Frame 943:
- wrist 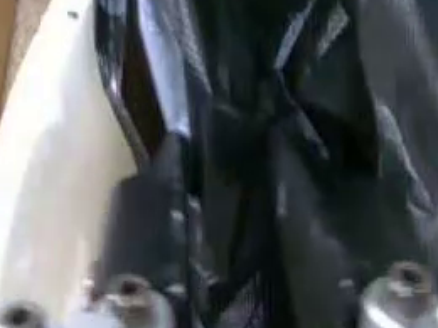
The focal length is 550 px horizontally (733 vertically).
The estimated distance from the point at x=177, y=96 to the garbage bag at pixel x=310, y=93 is 3.2 centimetres.
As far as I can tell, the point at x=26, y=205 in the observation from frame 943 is 13.5 centimetres from the camera.
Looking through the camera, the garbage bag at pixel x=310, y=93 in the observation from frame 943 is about 13.2 centimetres away.
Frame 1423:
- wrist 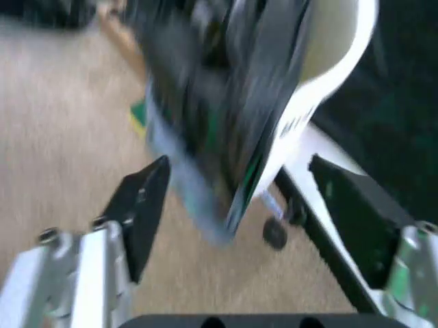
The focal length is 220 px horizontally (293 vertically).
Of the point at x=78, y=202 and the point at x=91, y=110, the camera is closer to the point at x=78, y=202.
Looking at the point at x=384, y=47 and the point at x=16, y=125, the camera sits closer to the point at x=384, y=47.
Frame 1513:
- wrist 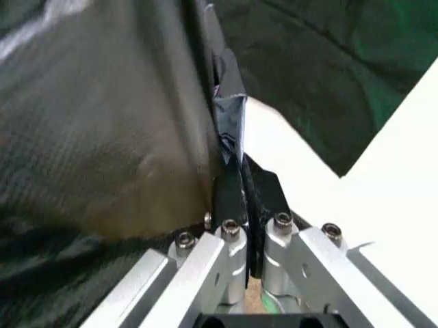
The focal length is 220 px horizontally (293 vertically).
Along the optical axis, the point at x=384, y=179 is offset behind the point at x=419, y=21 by 13.5 centimetres.
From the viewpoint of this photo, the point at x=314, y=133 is 34.3 centimetres away.
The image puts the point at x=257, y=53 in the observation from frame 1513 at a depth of 33.8 centimetres.
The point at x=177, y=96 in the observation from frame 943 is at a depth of 12.5 centimetres.
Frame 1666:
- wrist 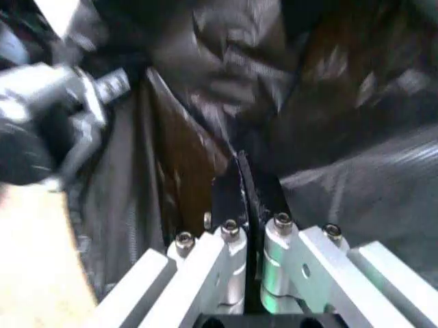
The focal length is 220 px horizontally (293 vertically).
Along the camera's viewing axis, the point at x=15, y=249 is 52.6 centimetres out.
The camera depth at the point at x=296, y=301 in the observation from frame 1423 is 48.9 centimetres.
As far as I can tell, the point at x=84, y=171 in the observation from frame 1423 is 47.5 centimetres from the camera.
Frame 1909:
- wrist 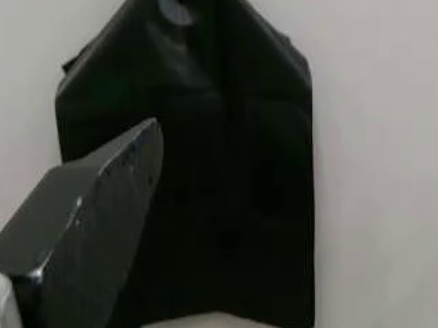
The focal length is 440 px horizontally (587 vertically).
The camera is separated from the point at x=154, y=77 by 53.8 centimetres.
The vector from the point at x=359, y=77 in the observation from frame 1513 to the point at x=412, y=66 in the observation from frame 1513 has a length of 4.9 centimetres.
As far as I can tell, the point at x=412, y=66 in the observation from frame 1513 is 23.7 centimetres from the camera.
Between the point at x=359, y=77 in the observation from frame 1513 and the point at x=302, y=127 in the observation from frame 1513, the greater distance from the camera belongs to the point at x=302, y=127 in the observation from frame 1513.
